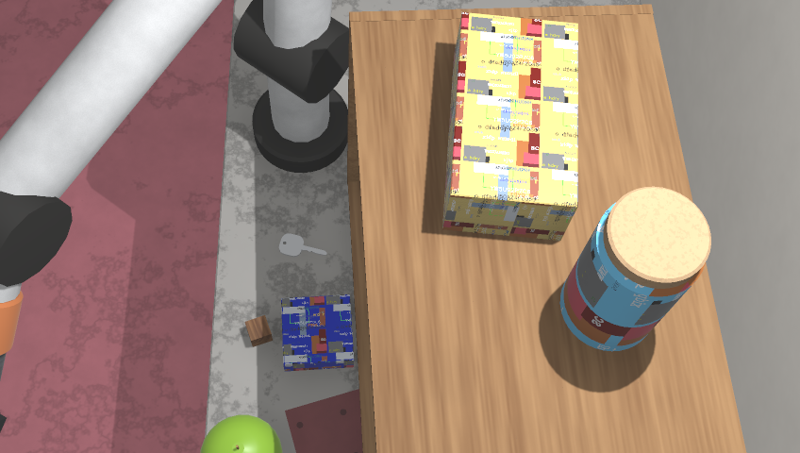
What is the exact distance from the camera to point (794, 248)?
4.186 feet

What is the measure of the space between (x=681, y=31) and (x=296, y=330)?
0.989 meters

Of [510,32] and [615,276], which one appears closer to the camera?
[615,276]

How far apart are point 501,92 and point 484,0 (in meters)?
0.552

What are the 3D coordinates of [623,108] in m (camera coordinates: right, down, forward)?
(0.194, -0.103, 0.860)

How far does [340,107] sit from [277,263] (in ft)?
0.668

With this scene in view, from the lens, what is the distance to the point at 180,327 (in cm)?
173.2

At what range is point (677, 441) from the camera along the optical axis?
74.1 cm

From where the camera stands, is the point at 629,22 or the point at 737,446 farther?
the point at 629,22

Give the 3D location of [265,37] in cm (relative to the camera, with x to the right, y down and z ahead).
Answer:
(-13.6, -19.1, 99.8)

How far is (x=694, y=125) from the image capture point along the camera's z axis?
1646mm

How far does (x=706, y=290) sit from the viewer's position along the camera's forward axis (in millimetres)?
793

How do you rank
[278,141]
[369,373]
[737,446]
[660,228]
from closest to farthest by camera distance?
1. [660,228]
2. [737,446]
3. [369,373]
4. [278,141]

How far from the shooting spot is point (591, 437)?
0.739m

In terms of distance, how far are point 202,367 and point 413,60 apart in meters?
0.987

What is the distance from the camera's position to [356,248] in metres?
1.133

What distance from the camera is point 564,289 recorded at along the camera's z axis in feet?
2.501
